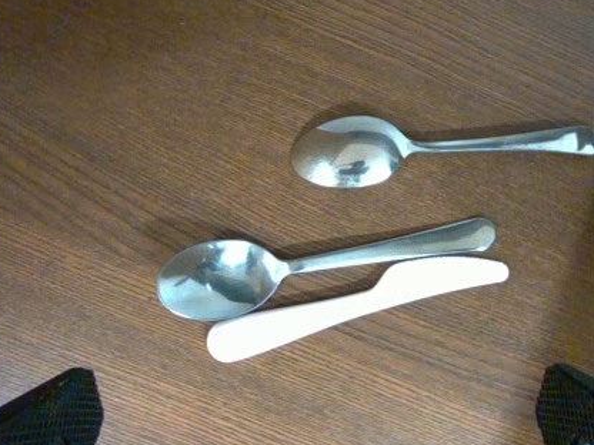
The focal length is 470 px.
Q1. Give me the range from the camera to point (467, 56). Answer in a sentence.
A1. It's 28.7 cm away.

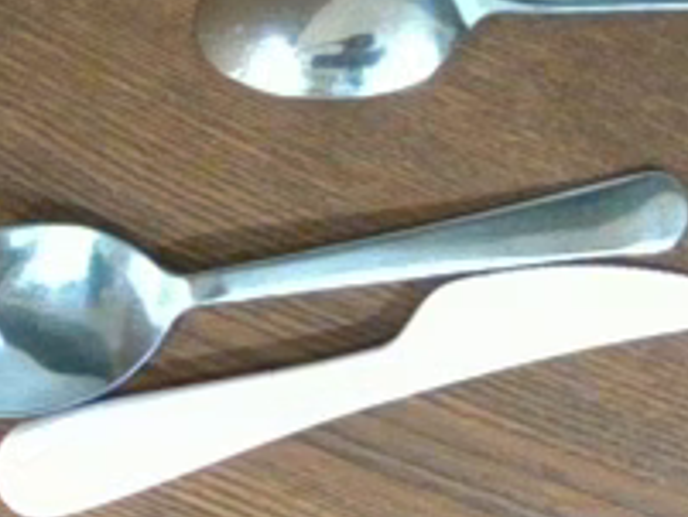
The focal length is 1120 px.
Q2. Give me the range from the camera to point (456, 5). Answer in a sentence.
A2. It's 26.8 cm away.

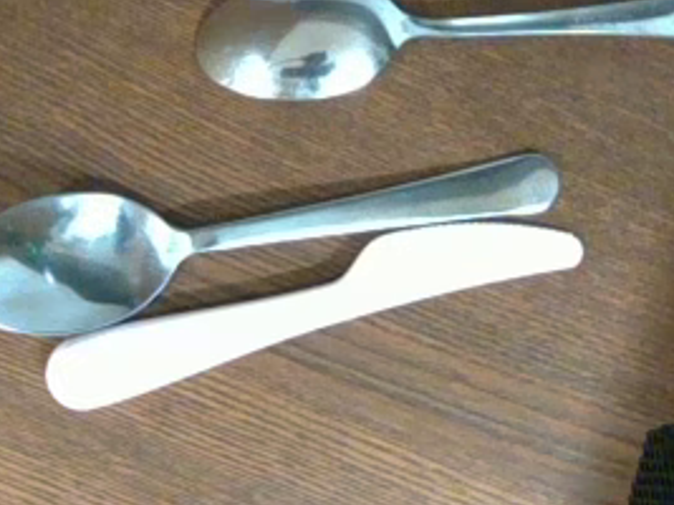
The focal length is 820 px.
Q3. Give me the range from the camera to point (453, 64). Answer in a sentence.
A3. It's 27.9 cm away.

